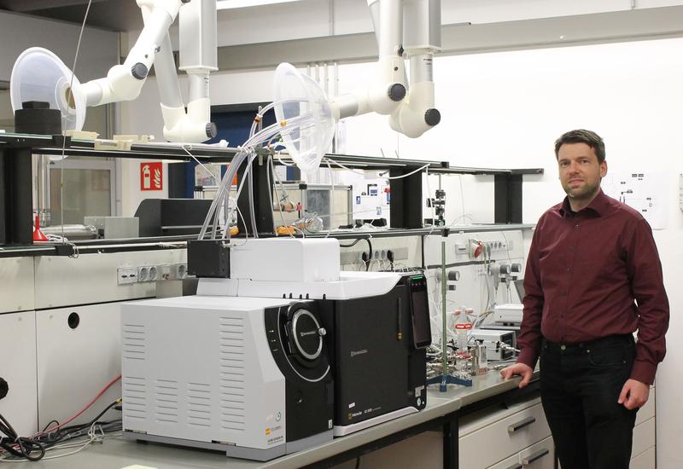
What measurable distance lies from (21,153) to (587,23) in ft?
9.98

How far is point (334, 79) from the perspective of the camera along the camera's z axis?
5273 mm

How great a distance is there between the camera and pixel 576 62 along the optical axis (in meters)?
4.48

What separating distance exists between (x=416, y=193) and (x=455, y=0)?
1908mm

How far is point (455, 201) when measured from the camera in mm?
4848

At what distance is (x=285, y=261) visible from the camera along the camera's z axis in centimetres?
220

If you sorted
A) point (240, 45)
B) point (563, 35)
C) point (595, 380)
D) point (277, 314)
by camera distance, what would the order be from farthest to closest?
point (240, 45)
point (563, 35)
point (595, 380)
point (277, 314)

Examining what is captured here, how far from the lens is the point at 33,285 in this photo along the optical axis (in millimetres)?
2221

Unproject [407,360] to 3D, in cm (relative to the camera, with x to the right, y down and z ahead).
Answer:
(19, 36, 244)

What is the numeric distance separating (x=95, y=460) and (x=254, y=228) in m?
0.79

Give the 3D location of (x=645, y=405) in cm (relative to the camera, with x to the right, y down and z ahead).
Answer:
(144, 81, 399)

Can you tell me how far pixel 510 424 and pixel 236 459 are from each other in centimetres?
133

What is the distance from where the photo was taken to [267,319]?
6.58 ft

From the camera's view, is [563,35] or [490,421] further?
[563,35]

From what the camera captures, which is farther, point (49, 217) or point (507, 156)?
point (507, 156)

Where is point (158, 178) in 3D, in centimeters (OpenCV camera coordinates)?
(-137, -42, 630)

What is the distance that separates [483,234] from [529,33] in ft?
3.84

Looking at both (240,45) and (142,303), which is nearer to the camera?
(142,303)

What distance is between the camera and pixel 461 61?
485 centimetres

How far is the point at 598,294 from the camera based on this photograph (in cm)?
276

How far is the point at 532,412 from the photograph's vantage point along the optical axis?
3203mm

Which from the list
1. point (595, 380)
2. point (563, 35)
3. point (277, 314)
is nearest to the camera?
point (277, 314)

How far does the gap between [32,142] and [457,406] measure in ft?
4.94
